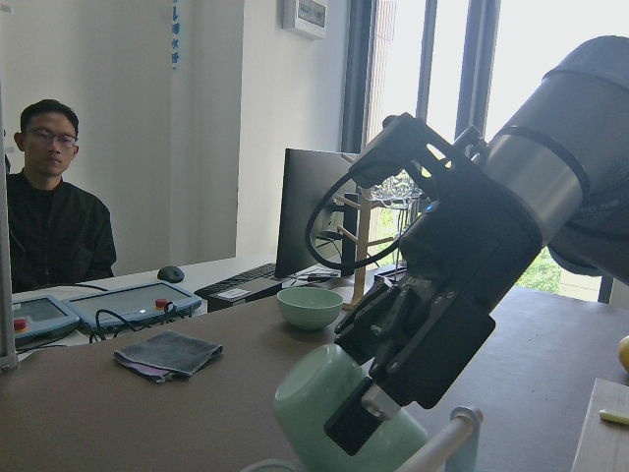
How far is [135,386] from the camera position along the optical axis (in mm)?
631

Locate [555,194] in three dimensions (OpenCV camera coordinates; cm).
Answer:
(14.7, -2.7, 27.8)

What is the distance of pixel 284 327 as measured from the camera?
0.876m

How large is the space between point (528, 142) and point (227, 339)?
641mm

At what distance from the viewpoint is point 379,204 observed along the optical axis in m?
1.037

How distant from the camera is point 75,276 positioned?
5.503ft

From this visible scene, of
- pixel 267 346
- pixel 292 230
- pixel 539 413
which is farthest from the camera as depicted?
pixel 292 230

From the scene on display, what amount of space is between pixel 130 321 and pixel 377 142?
961 mm

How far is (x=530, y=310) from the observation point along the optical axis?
3.507ft

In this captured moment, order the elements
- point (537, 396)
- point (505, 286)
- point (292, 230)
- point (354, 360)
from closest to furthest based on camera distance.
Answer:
point (505, 286) < point (354, 360) < point (537, 396) < point (292, 230)

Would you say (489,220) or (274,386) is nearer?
(489,220)

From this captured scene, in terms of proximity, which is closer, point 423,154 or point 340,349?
point 423,154

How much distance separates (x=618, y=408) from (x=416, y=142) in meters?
0.582

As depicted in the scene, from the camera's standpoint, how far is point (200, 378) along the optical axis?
26.30 inches

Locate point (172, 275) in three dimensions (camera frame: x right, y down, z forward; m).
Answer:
(-0.467, 0.122, 1.498)

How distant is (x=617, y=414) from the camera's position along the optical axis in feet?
1.973

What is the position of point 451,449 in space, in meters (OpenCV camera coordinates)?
(0.080, 0.123, 0.267)

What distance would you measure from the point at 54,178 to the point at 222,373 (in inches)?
54.22

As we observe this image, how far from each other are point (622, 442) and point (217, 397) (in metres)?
0.512

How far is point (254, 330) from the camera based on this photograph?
2.808 ft

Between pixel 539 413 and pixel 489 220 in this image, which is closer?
pixel 489 220

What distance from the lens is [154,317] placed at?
3.712ft

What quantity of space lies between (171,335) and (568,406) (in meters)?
0.626
